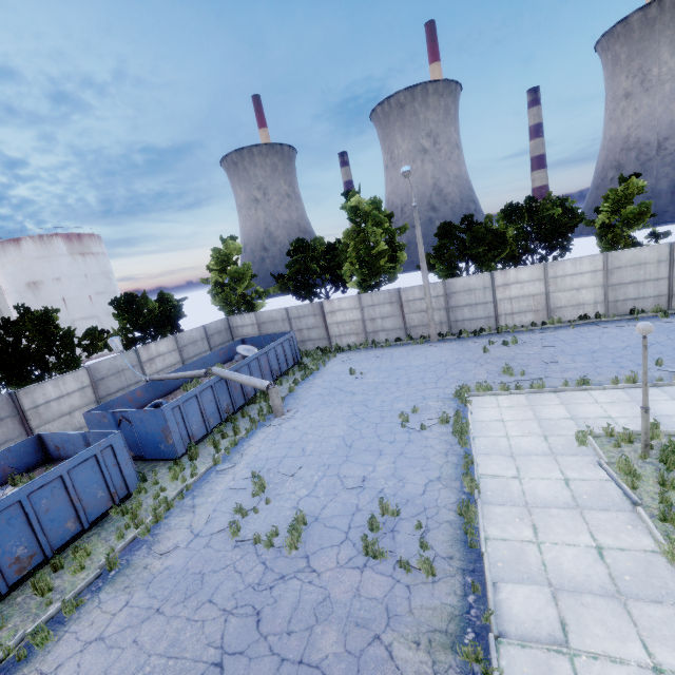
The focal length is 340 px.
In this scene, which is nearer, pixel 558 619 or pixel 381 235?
pixel 558 619

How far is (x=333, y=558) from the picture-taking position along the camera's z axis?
740cm

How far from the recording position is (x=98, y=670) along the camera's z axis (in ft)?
20.0

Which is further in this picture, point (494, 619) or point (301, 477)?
point (301, 477)

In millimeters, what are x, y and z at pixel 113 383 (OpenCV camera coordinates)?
(-12161, 2489, 18312)

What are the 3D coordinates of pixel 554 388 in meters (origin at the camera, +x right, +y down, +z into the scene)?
(8.02, 1.89, 12.48)

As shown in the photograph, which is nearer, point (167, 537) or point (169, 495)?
point (167, 537)

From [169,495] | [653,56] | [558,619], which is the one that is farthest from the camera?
[653,56]

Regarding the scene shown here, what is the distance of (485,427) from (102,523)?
1239cm

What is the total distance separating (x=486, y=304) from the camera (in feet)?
70.7

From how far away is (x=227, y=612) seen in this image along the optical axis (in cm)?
668

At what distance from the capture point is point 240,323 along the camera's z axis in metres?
27.7

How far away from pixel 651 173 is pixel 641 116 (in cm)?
1306

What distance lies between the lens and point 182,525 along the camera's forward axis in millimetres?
9461

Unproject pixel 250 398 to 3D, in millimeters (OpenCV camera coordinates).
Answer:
(-4600, 3206, 17844)

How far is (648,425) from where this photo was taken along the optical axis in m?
8.23

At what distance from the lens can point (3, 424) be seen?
545 inches

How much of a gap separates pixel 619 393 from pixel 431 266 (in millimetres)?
16900

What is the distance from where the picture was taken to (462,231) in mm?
24656

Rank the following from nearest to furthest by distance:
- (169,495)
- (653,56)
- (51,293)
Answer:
(169,495) < (51,293) < (653,56)

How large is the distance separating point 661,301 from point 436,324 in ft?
39.7

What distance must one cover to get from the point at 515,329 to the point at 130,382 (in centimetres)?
2292

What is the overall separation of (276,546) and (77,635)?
4.15 meters
